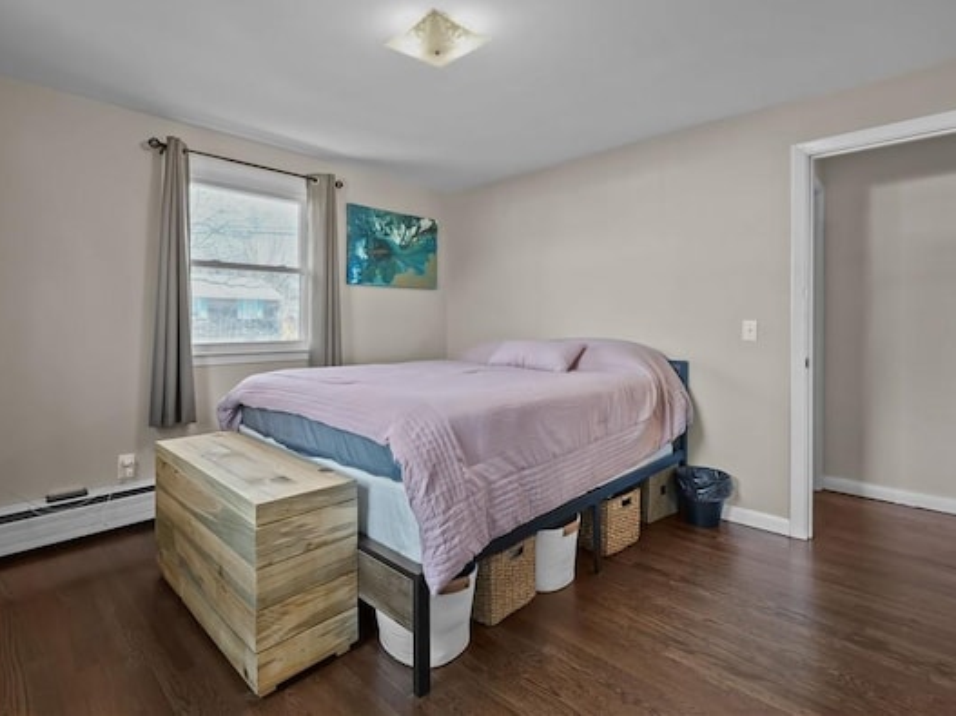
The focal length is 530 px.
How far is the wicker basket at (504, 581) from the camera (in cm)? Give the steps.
Opposite edges: (534, 537), (475, 621)
Physical size ≈ 38.1 cm
Apparent size = √((534 - 475)² + (621 - 537)²) = 103 px
Depth = focal length × physical size / apparent size = 530 × 38.1 / 103 = 196.0 cm
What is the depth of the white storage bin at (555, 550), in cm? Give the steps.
Opposite edges: (577, 516), (538, 592)
Physical size ≈ 35.0 cm
Apparent size = √((577 - 538)² + (592 - 516)²) = 85 px
Depth = focal length × physical size / apparent size = 530 × 35.0 / 85 = 218.2 cm
